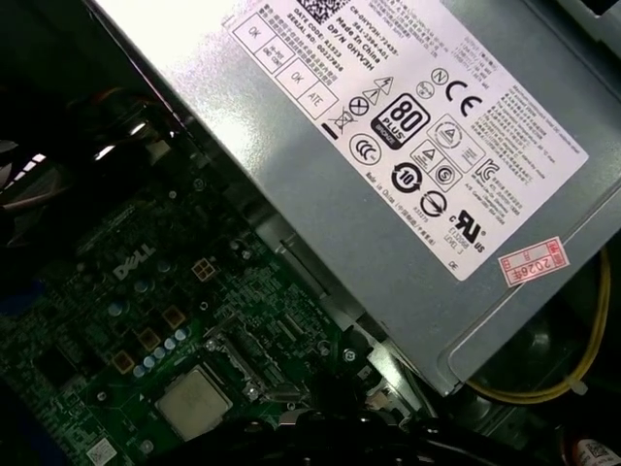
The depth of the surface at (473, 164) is 0.086 metres.
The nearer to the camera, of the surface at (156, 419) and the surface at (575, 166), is the surface at (575, 166).
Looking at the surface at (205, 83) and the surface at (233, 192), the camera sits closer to the surface at (205, 83).
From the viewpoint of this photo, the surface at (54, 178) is 0.160 metres away.
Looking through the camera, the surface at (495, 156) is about 0.087 metres away.
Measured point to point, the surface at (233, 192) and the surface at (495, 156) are 0.174 metres apart.
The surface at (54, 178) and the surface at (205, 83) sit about 0.112 metres from each other.
